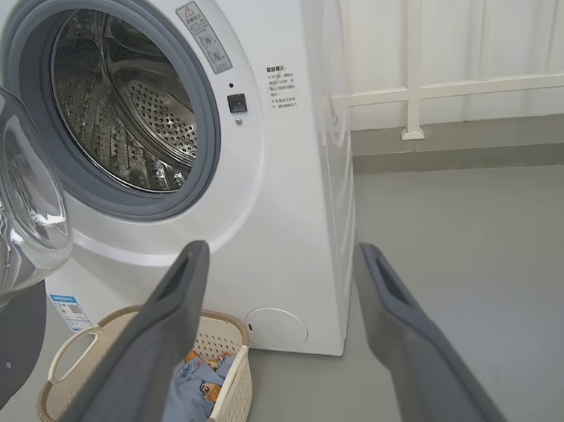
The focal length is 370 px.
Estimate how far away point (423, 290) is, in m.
0.733
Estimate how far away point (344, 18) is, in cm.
111.1
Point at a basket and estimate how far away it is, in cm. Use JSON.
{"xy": [228, 413], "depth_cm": 46.2}
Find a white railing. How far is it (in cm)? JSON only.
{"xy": [519, 82], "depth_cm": 107.3}
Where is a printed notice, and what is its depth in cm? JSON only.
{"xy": [189, 12], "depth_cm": 40.3}
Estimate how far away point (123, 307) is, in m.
0.684
